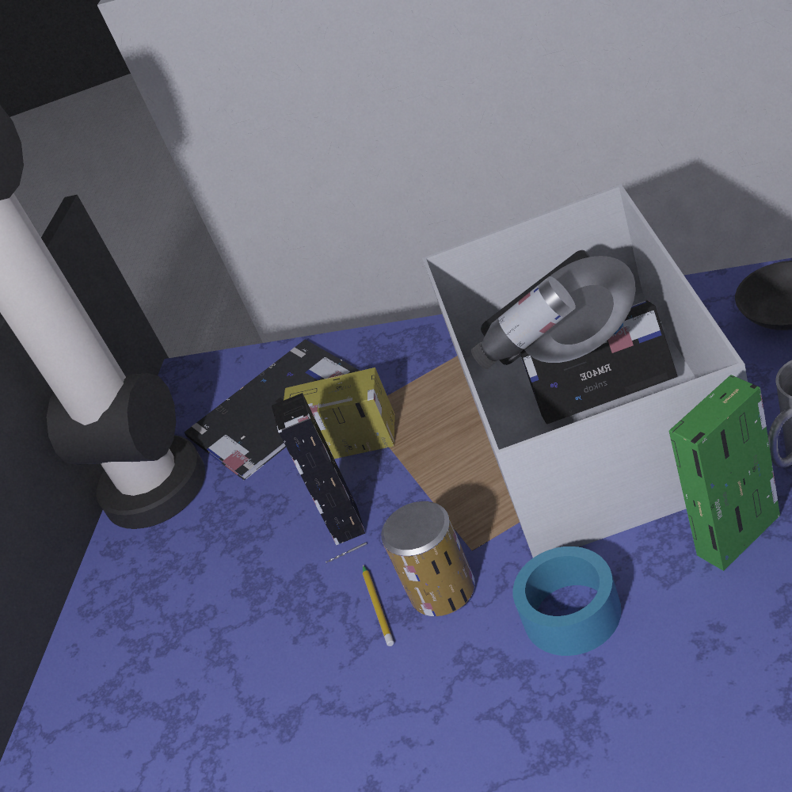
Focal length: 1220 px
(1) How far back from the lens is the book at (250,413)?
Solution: 1.66 m
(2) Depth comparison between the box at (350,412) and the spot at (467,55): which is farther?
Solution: the spot at (467,55)
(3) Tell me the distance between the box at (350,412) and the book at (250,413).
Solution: 0.22 m
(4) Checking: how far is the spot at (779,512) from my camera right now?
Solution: 1.26 m
